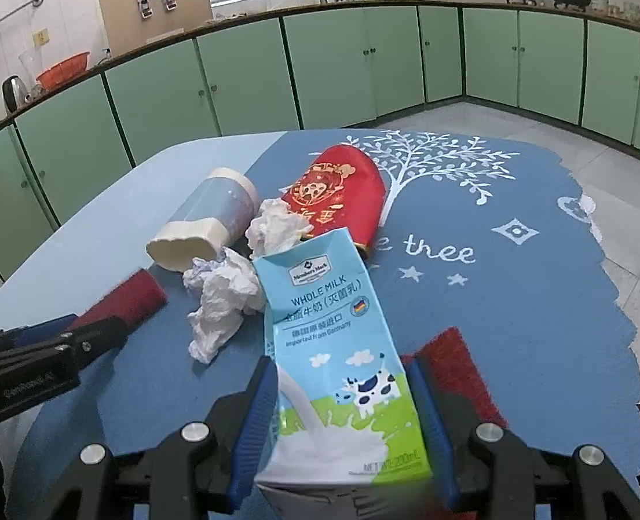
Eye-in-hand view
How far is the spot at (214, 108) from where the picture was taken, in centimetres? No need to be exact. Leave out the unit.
149
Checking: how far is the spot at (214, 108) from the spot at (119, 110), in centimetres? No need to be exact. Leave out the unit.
45
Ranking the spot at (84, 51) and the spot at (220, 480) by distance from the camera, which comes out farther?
spot at (84, 51)
